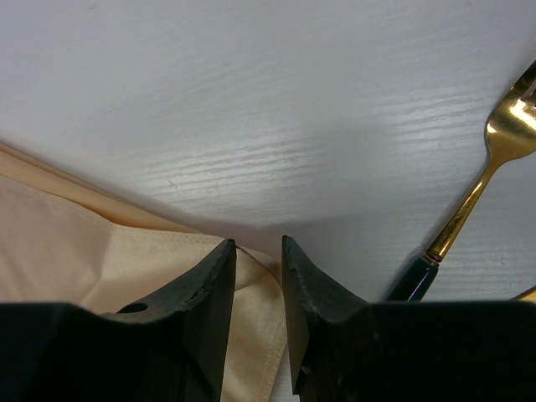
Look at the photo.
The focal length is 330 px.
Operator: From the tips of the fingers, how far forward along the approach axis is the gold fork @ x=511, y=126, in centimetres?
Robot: 3 cm
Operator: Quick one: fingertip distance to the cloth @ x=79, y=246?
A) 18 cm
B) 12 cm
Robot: B
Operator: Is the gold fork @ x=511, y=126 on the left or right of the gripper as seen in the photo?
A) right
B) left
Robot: A
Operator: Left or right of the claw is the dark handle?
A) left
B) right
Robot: B
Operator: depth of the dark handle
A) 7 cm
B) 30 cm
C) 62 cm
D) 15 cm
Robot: D
